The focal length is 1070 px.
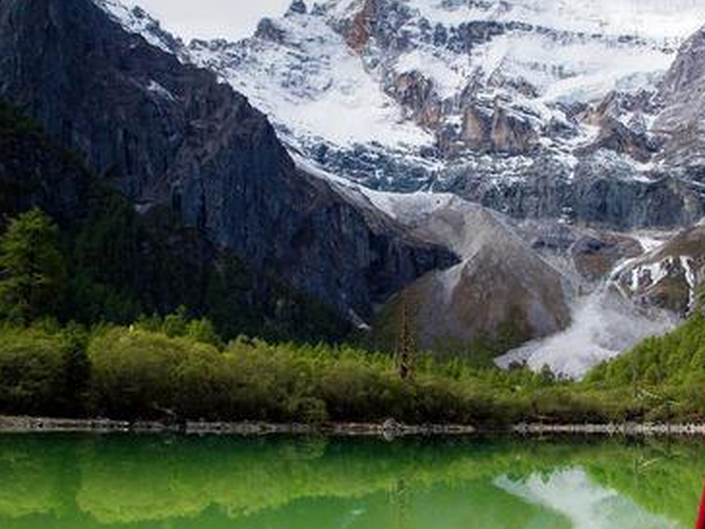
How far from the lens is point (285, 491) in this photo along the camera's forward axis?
31333mm

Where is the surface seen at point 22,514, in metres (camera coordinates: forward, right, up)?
(22.99, -6.73, -5.10)

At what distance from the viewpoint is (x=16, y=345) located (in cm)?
5460

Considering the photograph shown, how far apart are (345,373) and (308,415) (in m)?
5.07

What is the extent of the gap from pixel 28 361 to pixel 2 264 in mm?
18321

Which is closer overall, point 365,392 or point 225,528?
point 225,528

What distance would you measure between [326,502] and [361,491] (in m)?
3.29

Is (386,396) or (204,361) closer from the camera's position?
(204,361)

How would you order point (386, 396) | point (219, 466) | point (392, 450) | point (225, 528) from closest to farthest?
1. point (225, 528)
2. point (219, 466)
3. point (392, 450)
4. point (386, 396)

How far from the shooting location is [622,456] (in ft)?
182

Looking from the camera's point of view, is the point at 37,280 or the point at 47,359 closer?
the point at 47,359

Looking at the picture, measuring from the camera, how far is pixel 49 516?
76.0 ft

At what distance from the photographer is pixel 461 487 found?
117 ft

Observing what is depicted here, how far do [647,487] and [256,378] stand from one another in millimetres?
34408

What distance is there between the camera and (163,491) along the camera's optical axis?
96.5 feet

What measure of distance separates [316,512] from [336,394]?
46.3 metres

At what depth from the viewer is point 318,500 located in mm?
29277

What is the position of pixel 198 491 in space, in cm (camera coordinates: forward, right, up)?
(2991, -413, -611)

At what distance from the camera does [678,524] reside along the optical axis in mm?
25313

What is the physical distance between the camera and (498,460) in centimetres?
5141

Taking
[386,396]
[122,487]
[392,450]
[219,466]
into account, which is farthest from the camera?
[386,396]

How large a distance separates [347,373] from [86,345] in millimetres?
19077

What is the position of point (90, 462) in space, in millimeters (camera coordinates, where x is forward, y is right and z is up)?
(37185, -8716, -6572)
